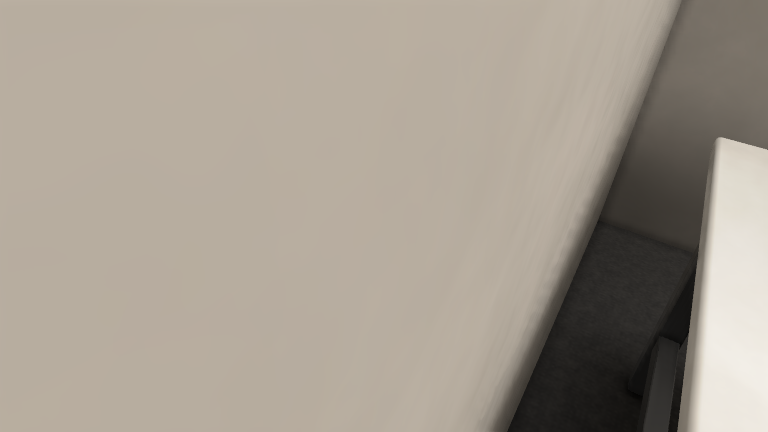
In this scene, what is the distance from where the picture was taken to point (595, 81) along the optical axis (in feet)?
1.308

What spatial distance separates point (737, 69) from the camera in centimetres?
189.7

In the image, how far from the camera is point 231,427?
0.093 m

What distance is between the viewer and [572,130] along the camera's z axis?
1.243 ft

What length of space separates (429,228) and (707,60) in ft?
7.090

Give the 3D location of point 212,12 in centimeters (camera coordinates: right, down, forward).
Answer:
(-1.8, -2.1, 5.7)

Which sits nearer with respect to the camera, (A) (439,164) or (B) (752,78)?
(A) (439,164)

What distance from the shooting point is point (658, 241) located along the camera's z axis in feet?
7.538

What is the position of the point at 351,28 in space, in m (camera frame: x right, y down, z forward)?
(-0.005, -0.028, 0.082)

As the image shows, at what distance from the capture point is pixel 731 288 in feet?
2.771

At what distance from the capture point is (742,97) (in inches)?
75.85

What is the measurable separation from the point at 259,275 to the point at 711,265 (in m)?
0.976

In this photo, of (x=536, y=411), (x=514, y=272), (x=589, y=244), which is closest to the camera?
(x=514, y=272)

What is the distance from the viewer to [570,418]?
1.517m

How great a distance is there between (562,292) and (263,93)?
151.9 centimetres

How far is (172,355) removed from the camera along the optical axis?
0.072 m

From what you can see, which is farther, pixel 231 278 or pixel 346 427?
pixel 346 427

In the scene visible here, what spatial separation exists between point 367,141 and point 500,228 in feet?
0.559

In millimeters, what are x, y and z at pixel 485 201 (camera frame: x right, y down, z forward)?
(38, -5, 209)

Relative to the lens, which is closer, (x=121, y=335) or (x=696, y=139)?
(x=121, y=335)

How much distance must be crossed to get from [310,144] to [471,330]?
0.226 m

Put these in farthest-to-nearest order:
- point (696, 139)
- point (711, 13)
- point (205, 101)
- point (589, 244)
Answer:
1. point (589, 244)
2. point (696, 139)
3. point (711, 13)
4. point (205, 101)

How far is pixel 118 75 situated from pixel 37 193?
1.2 cm
